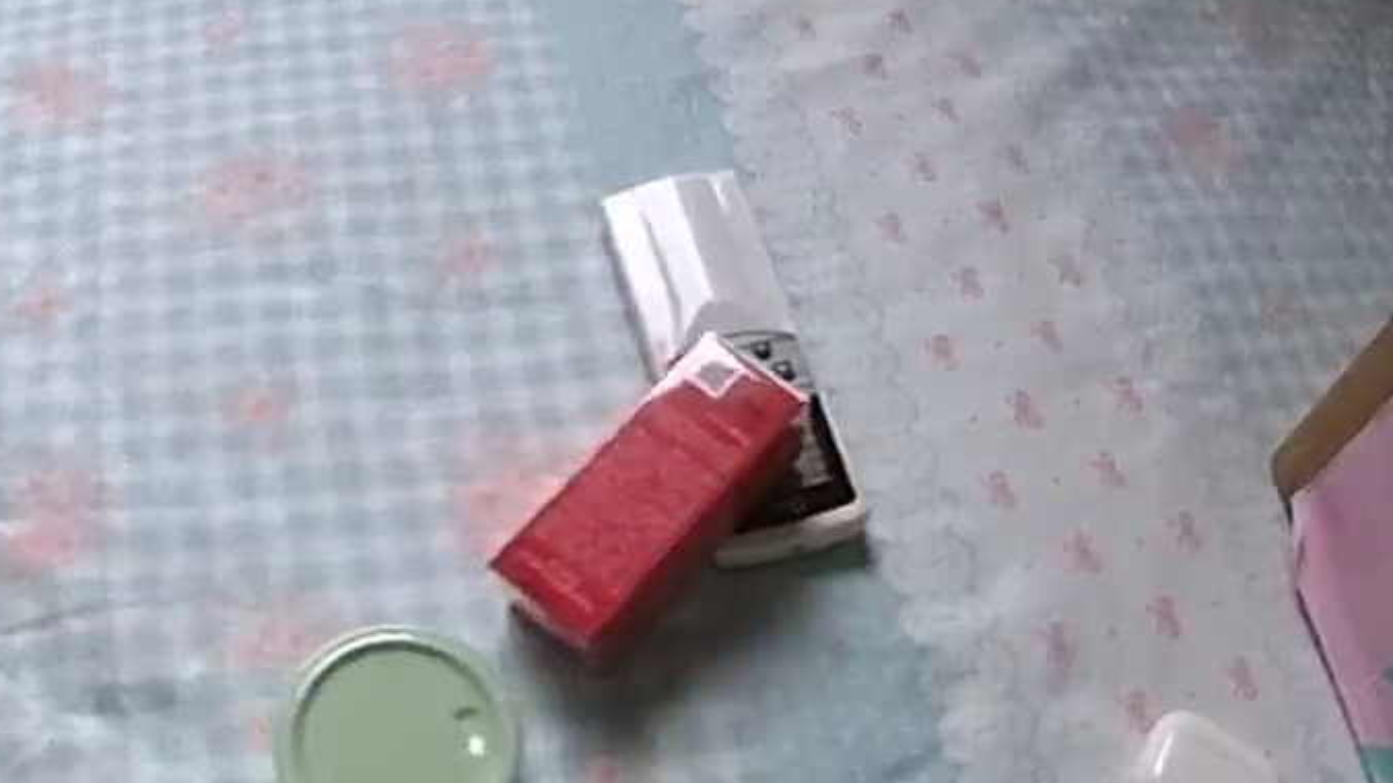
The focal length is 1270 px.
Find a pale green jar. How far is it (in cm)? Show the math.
Location: (400, 755)
Edges: (277, 747), (519, 769)
Apparent span = √((519 - 277)² + (769 - 747)²) = 243 px
True span ≈ 6.8 cm
Distance from the camera = focal length × true span / apparent span = 1270 × 6.8 / 243 = 35.5 cm
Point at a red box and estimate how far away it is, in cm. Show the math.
Location: (648, 497)
Edges: (537, 626), (775, 380)
Apparent span = √((775 - 537)² + (626 - 380)²) = 342 px
True span ≈ 10.7 cm
Distance from the camera = focal length × true span / apparent span = 1270 × 10.7 / 342 = 39.7 cm
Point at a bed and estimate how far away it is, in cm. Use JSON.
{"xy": [77, 270], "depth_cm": 45.7}
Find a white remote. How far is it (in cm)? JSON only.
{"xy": [691, 258], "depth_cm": 46.2}
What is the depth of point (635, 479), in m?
0.388
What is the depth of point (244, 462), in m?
0.428
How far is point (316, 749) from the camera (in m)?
0.348
